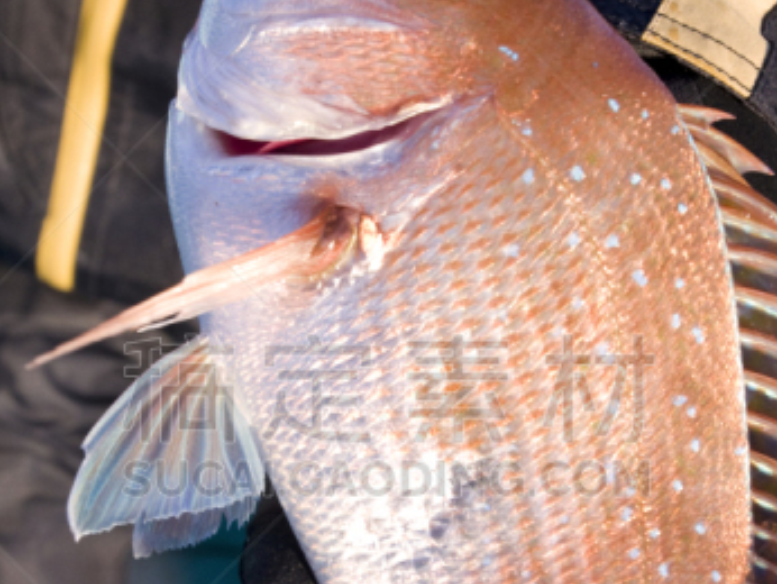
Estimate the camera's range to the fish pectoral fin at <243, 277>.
Maybe 45.0 centimetres.

